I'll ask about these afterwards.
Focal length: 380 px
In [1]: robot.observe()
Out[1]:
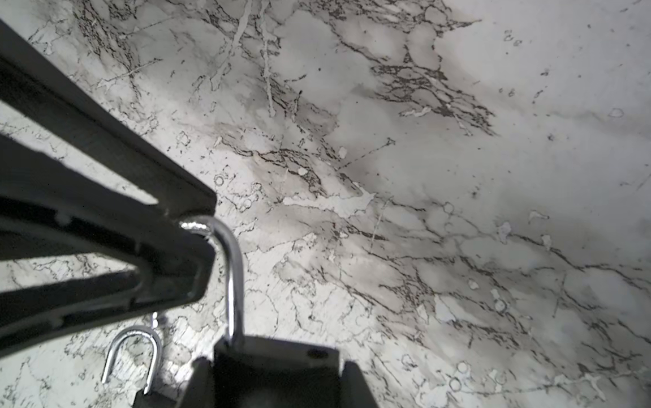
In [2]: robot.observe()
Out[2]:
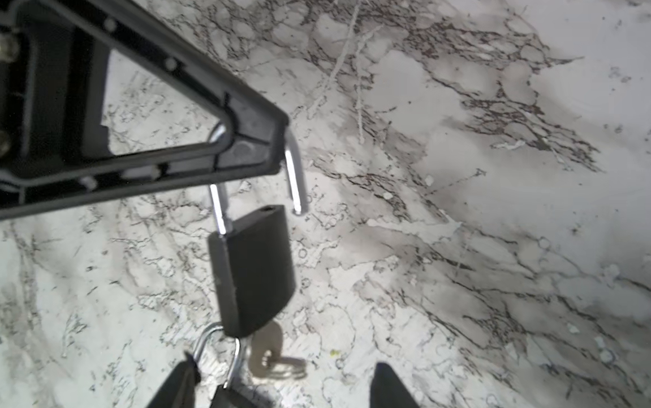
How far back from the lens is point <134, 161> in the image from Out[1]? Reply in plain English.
Somewhere near 91 millimetres.
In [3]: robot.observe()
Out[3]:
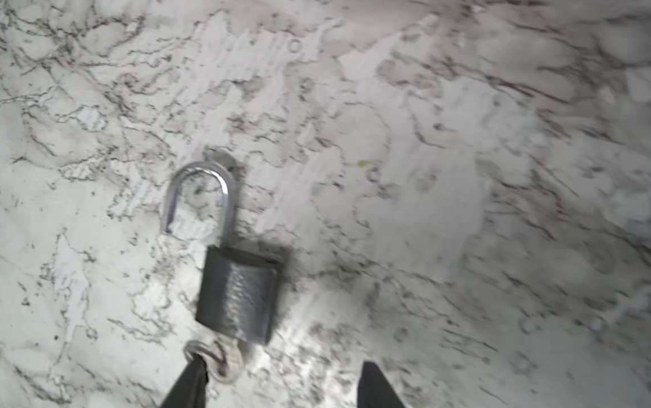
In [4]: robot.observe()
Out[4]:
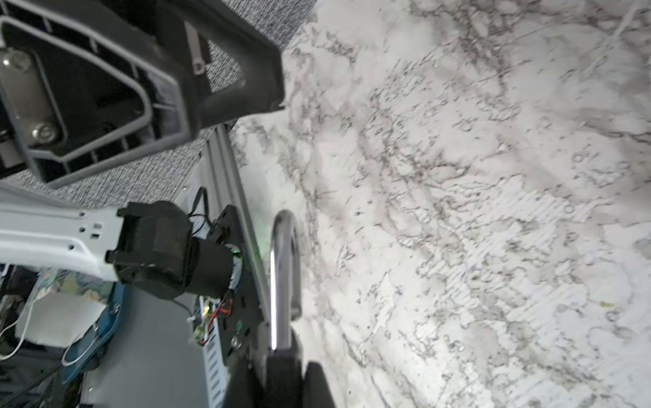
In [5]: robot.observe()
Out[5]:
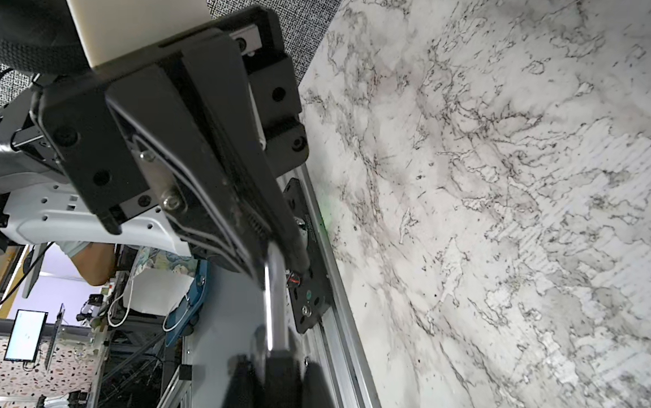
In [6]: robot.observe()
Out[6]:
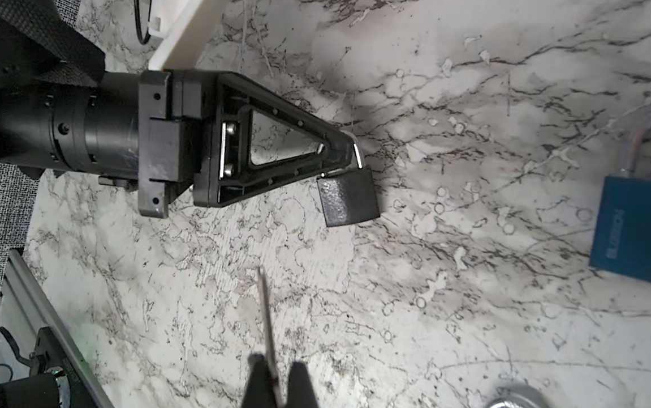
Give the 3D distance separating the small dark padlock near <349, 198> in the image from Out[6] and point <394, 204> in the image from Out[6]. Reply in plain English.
Best guess: 26 millimetres.
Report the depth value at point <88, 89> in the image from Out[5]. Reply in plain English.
Depth: 117 millimetres.
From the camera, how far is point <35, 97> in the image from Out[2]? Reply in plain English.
About 84 millimetres from the camera.
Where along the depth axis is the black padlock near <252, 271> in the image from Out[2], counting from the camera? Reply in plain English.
Close to 108 millimetres.
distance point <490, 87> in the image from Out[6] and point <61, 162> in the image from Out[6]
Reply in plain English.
About 230 millimetres, straight-line.
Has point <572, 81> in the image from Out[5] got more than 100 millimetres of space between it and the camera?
yes
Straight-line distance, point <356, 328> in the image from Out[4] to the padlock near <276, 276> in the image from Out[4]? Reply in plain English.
Best guess: 256 millimetres.
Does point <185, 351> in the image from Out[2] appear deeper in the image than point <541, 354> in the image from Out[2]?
yes
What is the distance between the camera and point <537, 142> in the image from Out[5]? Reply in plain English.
265 millimetres from the camera.
